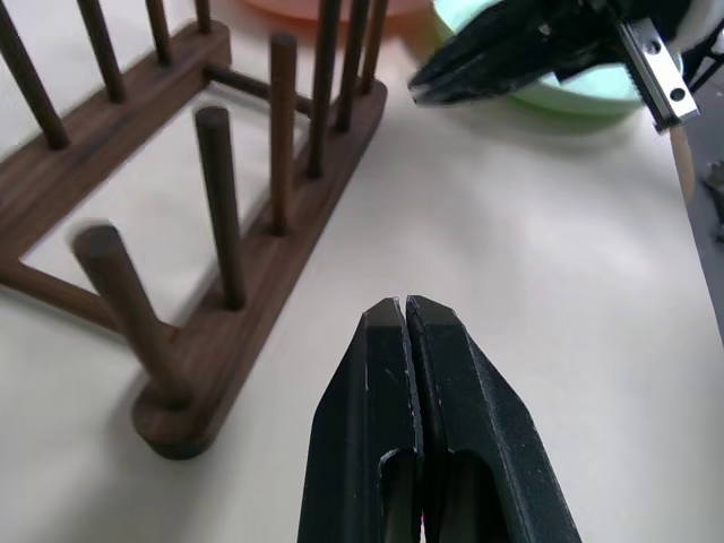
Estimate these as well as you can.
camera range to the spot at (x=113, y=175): 216 millimeters.
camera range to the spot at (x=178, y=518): 140 millimeters.
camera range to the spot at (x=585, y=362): 205 millimeters.
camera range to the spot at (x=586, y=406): 192 millimeters.
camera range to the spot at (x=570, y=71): 214 millimeters.
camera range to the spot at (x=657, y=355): 216 millimeters.
